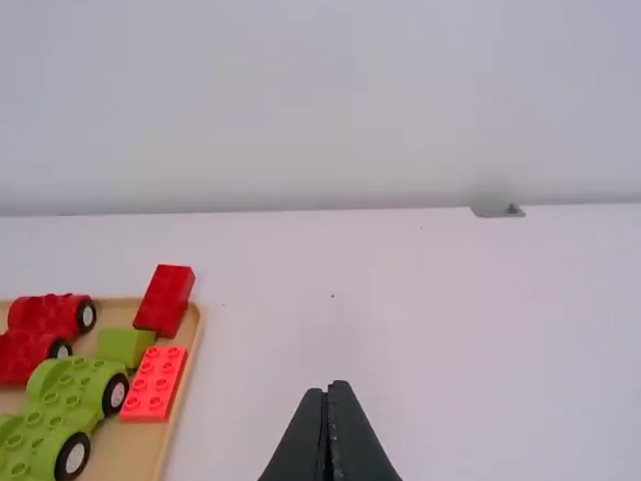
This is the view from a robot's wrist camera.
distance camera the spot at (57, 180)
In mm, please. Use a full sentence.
The spot at (57, 180) lies at roughly 552 mm from the camera.

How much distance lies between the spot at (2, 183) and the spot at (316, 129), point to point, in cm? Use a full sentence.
distance from the spot at (2, 183) to the spot at (316, 129) is roughly 40.7 cm

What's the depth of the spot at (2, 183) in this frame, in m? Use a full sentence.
From where the picture was taken, the spot at (2, 183) is about 0.550 m away.

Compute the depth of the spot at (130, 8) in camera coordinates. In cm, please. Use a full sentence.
The distance from the camera to the spot at (130, 8) is 46.1 cm.

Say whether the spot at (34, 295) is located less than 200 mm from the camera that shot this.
No

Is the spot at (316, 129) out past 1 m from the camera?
No

